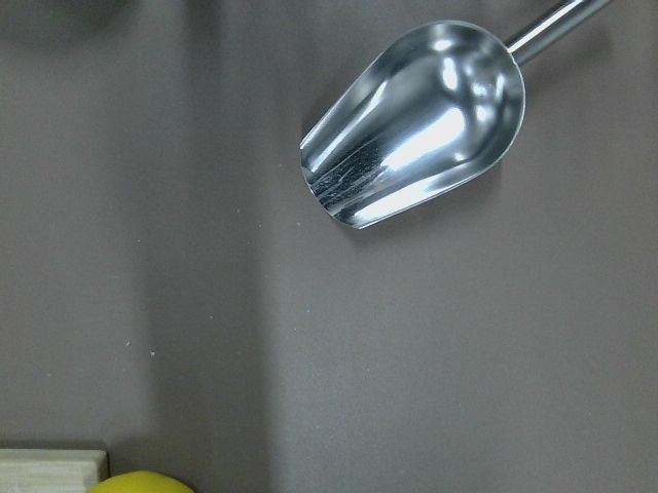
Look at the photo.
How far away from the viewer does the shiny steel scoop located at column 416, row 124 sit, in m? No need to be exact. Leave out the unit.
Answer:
0.31
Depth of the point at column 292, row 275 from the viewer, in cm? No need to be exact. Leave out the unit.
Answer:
34
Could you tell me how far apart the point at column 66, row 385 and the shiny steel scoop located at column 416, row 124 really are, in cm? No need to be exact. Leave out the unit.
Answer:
32
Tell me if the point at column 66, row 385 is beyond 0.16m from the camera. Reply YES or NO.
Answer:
YES
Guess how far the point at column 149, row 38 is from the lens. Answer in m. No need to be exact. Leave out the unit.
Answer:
0.33
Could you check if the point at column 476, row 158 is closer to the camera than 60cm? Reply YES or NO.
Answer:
YES
